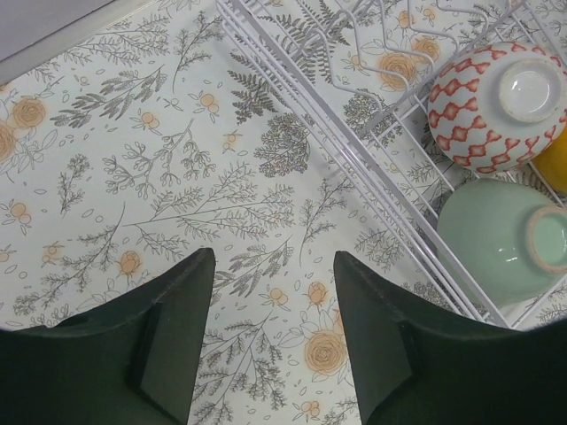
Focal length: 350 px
If this photo were mirrored left to right, would the part of the yellow bowl at pixel x=550, y=161 end up on the right half?
no

Would turning the camera to the left make the yellow bowl at pixel x=550, y=161 drift toward the edge of the frame?
yes

